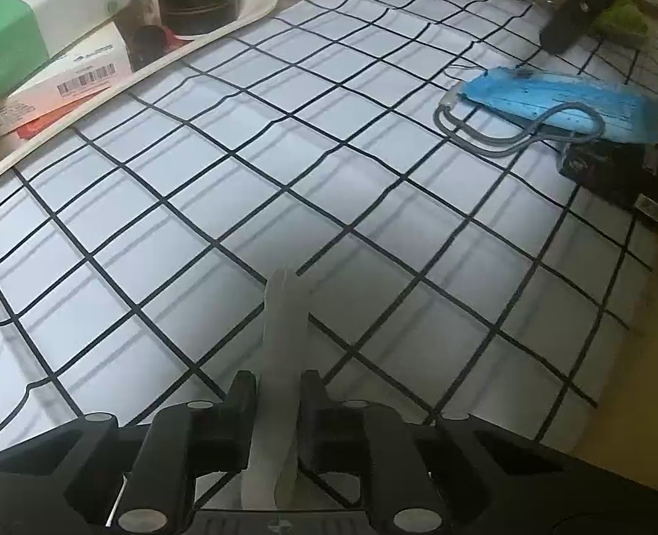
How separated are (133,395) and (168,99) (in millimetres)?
193

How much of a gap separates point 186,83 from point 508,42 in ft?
0.859

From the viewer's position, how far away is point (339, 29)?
13.07 inches

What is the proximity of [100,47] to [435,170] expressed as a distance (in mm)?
227

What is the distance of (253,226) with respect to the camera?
0.698ft

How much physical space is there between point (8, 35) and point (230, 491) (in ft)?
0.892

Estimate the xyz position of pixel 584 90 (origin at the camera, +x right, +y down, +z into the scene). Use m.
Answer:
(0.160, -0.108, 0.240)

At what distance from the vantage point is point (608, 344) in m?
0.182

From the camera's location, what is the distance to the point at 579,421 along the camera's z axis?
16.2cm

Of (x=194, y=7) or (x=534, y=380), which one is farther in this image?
(x=194, y=7)

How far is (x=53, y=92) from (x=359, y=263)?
0.740 feet

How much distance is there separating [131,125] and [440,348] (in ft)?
0.705

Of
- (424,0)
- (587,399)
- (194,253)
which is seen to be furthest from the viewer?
(424,0)

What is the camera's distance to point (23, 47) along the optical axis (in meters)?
0.216

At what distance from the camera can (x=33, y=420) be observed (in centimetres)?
15.0

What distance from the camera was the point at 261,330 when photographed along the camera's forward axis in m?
0.182

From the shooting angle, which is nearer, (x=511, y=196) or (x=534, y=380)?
(x=534, y=380)

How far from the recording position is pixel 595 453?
140 millimetres

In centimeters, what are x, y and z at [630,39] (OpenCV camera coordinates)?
(32.8, -24.0, 37.4)

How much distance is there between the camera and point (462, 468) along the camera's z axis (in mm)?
78

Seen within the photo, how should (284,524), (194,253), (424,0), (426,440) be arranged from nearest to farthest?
1. (284,524)
2. (426,440)
3. (194,253)
4. (424,0)

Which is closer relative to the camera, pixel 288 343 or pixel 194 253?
pixel 288 343

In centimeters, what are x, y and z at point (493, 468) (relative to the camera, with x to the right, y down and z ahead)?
(2.9, 3.4, 7.2)
